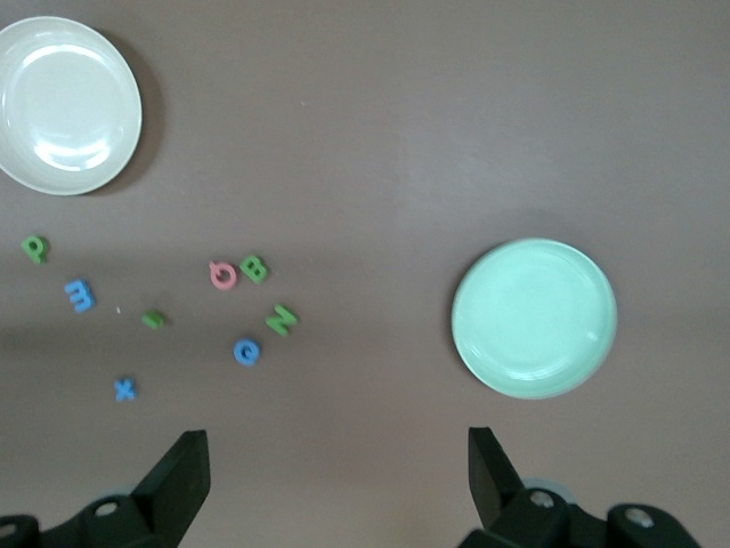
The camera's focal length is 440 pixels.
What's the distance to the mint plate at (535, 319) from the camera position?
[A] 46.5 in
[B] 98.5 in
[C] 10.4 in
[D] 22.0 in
[D] 22.0 in

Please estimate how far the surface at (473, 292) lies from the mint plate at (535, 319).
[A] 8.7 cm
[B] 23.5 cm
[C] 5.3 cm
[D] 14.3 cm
[A] 8.7 cm

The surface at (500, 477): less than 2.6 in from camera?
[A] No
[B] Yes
[A] No

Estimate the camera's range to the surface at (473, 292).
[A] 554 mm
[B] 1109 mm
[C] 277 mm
[A] 554 mm

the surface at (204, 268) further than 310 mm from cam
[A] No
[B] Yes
[B] Yes

